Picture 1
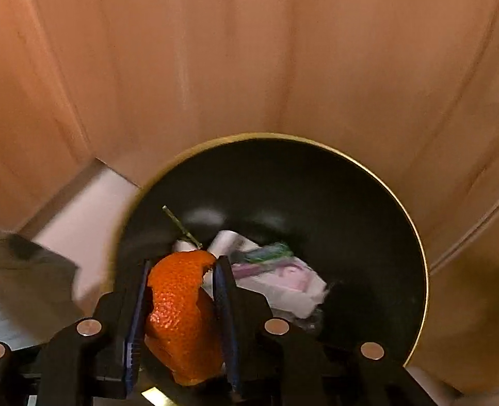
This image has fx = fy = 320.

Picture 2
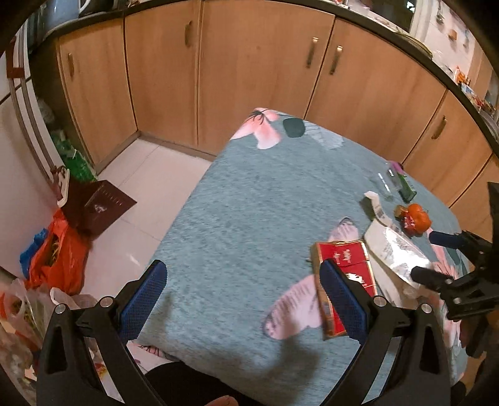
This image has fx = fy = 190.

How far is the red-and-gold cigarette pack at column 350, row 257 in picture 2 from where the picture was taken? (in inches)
Close to 6.9 inches.
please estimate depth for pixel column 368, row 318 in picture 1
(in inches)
The depth is 10.6 inches.
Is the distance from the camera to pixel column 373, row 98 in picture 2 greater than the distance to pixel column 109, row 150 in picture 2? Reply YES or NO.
NO
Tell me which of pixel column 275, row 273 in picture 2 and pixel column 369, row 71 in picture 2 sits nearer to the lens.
Pixel column 275, row 273 in picture 2, I think.
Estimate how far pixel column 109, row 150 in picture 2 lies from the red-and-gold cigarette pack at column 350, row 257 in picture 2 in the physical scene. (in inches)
43.4 inches or so.
